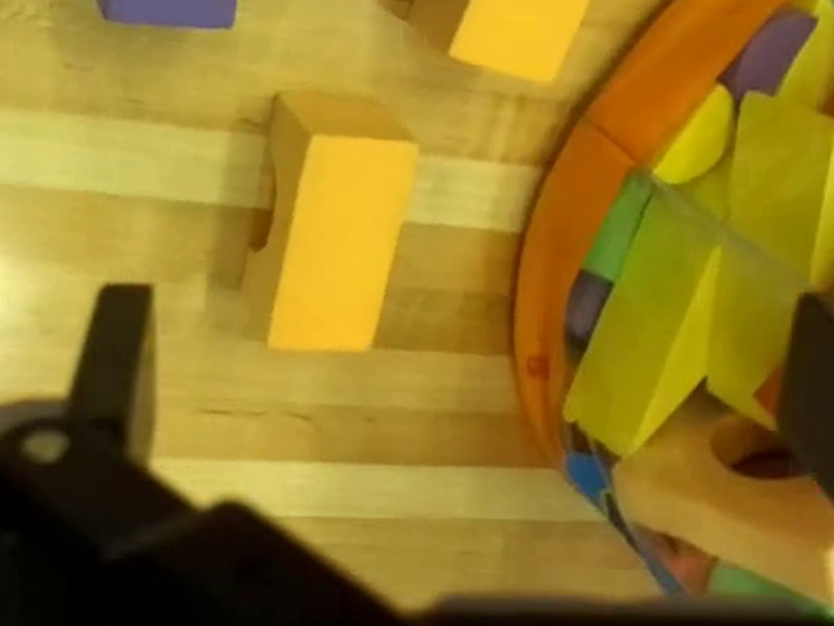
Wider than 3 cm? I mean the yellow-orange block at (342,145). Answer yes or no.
yes
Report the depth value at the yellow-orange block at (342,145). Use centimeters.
35.1
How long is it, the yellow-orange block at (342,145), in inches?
3.3
